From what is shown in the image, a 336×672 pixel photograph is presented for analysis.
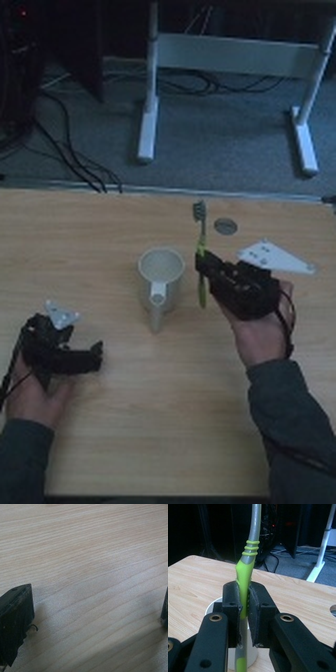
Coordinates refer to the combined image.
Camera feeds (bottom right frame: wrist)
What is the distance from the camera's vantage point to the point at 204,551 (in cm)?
155.9

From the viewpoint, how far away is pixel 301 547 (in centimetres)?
210.0

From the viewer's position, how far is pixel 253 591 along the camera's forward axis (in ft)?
0.305

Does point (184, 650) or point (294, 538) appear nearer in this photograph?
point (184, 650)

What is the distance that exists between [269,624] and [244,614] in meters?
0.025

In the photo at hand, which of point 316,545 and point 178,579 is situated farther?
point 316,545

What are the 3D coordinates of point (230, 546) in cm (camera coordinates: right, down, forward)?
(-22.7, -43.9, 158.6)

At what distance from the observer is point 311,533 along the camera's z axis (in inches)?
78.60

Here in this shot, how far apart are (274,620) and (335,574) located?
5.499 feet

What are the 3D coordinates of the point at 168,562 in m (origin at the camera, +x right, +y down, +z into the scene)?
(-0.708, -0.218, 1.197)

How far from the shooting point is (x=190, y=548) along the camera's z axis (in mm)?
1409

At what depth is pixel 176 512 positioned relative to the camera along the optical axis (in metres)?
1.178

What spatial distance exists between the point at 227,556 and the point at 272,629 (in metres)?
1.644

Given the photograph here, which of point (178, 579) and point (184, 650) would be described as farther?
point (178, 579)

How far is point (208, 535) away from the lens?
151.5 centimetres

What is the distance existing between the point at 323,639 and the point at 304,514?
191.8 cm

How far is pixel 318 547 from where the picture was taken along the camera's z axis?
79.44 inches
